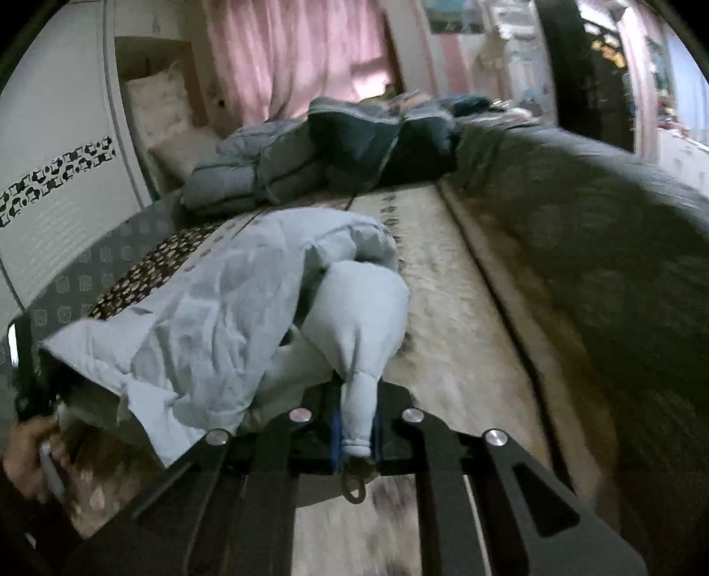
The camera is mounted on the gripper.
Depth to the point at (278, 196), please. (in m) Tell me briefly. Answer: The point at (278, 196) sits about 1.13 metres away.
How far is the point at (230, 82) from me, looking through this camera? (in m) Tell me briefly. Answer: It's roughly 1.54 metres from the lens.
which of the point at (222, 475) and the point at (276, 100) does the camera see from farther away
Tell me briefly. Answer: The point at (276, 100) is the more distant one.
